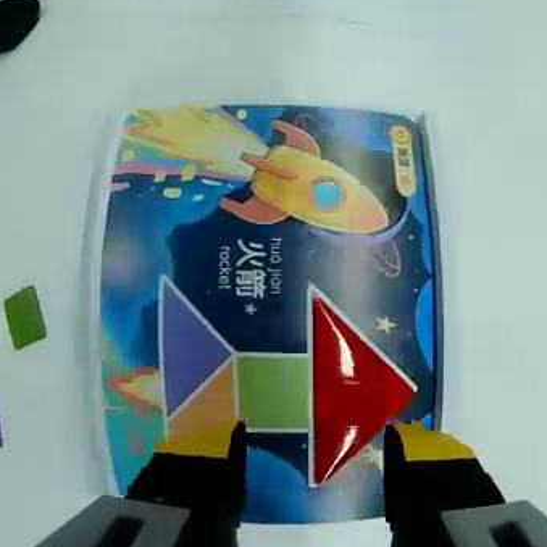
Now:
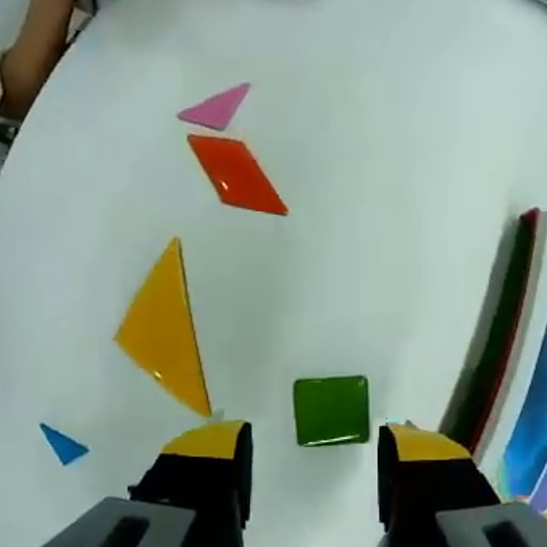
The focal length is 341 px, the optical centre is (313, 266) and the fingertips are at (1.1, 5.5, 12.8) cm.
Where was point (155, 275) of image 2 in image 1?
out of view
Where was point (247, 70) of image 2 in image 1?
out of view
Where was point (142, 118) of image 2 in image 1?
out of view
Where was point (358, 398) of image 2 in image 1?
[32, 302]
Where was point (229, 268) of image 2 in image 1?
out of view
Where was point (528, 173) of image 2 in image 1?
[131, 89]
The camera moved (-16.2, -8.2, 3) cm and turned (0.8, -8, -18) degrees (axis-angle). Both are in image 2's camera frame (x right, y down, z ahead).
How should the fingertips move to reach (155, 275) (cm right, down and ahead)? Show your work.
Match in image 1: out of view, so can't triangulate
Depth ≈ 14.7 cm
Right of the camera ≈ -7.3 cm
Down from the camera ≈ 0.4 cm
Offset = (right, down, depth) − fingertips = (-7.3, 0.4, 14.7) − (1.1, 5.5, 12.8) = (-8.4, -5.1, 1.9) cm
Would the fingertips close on that exact spot? no
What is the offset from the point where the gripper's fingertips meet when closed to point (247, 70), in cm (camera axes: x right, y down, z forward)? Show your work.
Match in image 1: out of view, so can't triangulate
Depth ≈ 15.9 cm
Right of the camera ≈ -3.5 cm
Down from the camera ≈ -10.5 cm
Offset = (right, down, depth) − fingertips = (-3.5, -10.5, 15.9) − (1.1, 5.5, 12.8) = (-4.6, -16.0, 3.1) cm
Would the fingertips close on that exact spot? no
